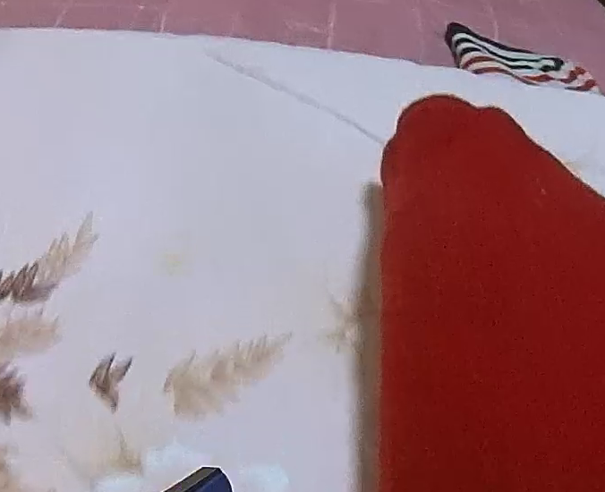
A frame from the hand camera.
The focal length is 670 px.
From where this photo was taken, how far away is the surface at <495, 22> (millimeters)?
~1134 mm
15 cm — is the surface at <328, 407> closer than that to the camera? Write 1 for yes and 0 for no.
0
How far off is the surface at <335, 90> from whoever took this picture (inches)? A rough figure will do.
~16 in
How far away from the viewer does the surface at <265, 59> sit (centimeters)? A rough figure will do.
~42 cm
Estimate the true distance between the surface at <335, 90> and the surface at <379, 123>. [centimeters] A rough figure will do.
~4 cm
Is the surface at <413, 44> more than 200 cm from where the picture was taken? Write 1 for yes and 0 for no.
0
